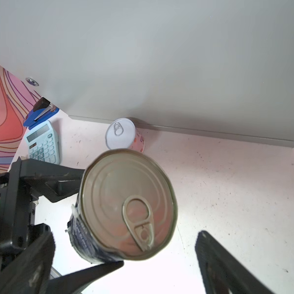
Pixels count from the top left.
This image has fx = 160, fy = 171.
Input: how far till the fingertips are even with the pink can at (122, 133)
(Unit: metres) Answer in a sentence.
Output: The approach depth from the fingertips to the pink can at (122, 133) is about 0.265 m.
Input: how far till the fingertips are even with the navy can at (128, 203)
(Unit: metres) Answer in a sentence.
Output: The approach depth from the fingertips to the navy can at (128, 203) is about 0.022 m.
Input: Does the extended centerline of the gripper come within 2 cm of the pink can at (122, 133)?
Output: no
